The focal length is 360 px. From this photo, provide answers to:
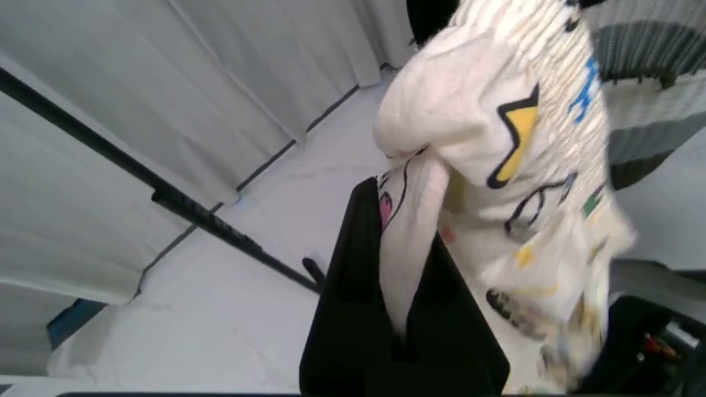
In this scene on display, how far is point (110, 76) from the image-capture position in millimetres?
1029

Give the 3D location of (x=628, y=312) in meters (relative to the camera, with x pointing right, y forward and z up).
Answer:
(0.537, 0.687, -0.215)

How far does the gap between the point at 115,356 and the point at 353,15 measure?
157.8cm

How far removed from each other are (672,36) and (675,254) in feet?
1.77

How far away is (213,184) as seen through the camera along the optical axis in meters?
1.45

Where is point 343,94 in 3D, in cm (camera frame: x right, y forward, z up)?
(-3.0, 160.4, 47.9)

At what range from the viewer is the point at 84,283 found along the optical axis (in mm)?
1295

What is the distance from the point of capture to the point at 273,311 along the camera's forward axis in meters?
1.25

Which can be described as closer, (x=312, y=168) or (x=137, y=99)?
(x=137, y=99)

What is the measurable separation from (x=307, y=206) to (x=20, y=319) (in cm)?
110.8

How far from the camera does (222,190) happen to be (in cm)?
148.3

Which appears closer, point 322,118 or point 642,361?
point 642,361

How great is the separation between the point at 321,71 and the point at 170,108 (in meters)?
0.60

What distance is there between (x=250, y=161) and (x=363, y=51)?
25.71 inches

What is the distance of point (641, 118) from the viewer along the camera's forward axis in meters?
0.75

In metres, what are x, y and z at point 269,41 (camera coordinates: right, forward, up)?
(-0.292, 1.291, 0.579)

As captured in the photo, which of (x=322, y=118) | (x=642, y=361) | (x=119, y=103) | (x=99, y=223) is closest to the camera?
(x=642, y=361)

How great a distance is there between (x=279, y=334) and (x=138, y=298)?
27.73 inches

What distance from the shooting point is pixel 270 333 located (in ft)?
3.98

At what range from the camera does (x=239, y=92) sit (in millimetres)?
1342

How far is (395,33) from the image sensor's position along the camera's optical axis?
1455 millimetres

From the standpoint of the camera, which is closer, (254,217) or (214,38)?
(214,38)

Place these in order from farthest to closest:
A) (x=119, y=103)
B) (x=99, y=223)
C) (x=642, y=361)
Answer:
(x=99, y=223) > (x=119, y=103) > (x=642, y=361)
